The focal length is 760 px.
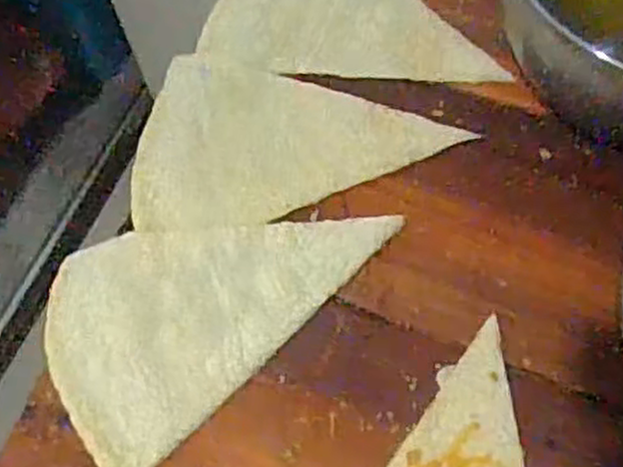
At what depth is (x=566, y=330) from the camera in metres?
0.499

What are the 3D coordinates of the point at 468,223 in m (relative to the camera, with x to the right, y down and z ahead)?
(0.113, -0.008, 0.544)

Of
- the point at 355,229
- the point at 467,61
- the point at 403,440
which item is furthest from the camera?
the point at 467,61

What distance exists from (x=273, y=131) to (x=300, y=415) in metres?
0.211

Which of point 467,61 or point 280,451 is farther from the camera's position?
point 467,61

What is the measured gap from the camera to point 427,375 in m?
0.500

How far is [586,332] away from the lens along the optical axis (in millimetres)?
494

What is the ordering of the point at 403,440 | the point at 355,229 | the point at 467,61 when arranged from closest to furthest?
the point at 403,440 → the point at 355,229 → the point at 467,61

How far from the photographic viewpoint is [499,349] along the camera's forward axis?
0.502 m

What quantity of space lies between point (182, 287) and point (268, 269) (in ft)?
0.193

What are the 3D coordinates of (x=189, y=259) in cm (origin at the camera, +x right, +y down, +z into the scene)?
(-8.3, 1.8, 52.5)

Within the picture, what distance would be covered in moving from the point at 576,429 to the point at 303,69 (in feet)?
1.083

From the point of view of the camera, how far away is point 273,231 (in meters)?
0.540

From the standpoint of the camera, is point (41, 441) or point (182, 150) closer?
point (41, 441)

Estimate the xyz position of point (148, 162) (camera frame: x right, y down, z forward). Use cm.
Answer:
(-12.0, -5.3, 56.5)

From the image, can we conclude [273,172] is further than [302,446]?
Yes

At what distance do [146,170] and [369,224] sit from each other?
0.168 metres

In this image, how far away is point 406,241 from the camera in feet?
1.766

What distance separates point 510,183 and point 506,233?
42 millimetres

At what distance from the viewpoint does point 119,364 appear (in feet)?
1.655

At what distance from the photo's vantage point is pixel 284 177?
559 mm

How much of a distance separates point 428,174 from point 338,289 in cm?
11.4

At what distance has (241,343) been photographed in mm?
507
